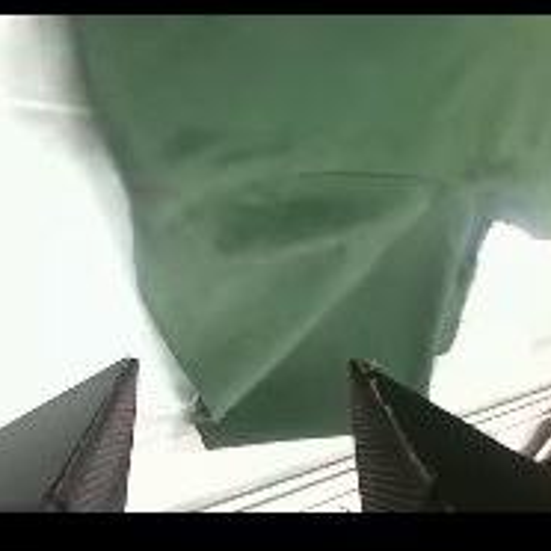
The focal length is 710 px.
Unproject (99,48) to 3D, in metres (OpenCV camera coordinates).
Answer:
(-0.042, -0.054, 0.169)

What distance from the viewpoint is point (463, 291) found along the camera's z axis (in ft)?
1.247

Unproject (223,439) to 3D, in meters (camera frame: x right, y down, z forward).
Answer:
(-0.023, 0.073, 0.315)

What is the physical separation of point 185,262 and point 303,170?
51mm

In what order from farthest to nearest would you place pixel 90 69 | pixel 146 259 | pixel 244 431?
pixel 244 431
pixel 146 259
pixel 90 69

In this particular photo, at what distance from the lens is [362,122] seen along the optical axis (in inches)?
9.67

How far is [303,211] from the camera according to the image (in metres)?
0.254

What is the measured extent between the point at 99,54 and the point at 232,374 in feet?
0.499

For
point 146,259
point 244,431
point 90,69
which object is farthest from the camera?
point 244,431

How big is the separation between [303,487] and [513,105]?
230 mm

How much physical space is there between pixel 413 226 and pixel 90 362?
0.149 m

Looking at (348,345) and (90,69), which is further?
(348,345)

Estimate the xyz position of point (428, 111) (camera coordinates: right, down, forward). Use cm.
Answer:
(5.6, -6.1, 26.4)

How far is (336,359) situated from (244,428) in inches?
2.10

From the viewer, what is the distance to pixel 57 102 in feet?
0.561

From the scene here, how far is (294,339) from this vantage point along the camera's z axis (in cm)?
30.1

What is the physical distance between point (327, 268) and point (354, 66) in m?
0.086

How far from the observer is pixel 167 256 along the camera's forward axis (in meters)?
0.224

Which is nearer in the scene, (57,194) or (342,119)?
(57,194)

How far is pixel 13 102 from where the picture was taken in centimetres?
16.4

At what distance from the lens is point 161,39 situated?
178mm

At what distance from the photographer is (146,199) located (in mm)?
206
